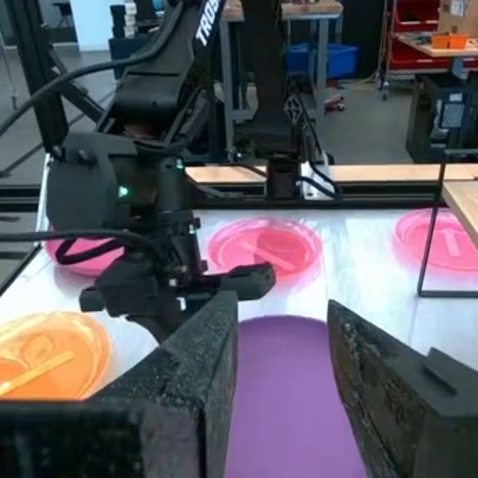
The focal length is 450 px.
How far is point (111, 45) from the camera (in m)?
2.49
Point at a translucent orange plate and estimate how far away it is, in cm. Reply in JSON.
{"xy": [40, 359], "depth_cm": 45.8}
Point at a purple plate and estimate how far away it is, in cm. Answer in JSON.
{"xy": [291, 428], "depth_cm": 38.7}
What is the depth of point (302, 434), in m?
0.38
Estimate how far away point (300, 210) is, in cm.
70.4
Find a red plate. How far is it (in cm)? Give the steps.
Position in the image: (278, 242)
Endpoints: (210, 239), (319, 254)
Span in pixels = √((319 - 210)² + (254 - 239)²) = 110 px
True span ≈ 15.1 cm
Distance from the camera = focal length · true span / span in pixels = 450 · 15.1 / 110 = 61.8 cm
